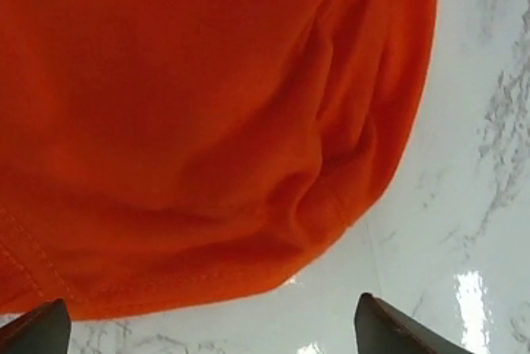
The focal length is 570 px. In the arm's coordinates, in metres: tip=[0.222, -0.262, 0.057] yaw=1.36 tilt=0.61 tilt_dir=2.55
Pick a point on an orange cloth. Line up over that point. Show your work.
Orange cloth: at (127, 101)
Going straight down, the gripper lands at: (179, 263)
Offset right in the picture: about -0.014 m
Offset up in the picture: about 0.051 m
Picture right, in the arm's axes = (cos(yaw), sin(yaw)) = (cos(1.36), sin(1.36)) = (0.209, 0.978)
Picture up, in the arm's axes = (-sin(yaw), cos(yaw)) = (-0.978, 0.209)
Move = offset right * picture right + offset up * picture up = -0.014 * (0.209, 0.978) + 0.051 * (-0.978, 0.209) = (-0.053, -0.003) m
New position = tip + move = (0.222, -0.262) + (-0.053, -0.003) = (0.169, -0.265) m
Distance to move = sqrt((-0.053)^2 + (-0.003)^2) = 0.053 m
Lined up before the move (within 0.02 m)? 0.053 >= 0.02, so no
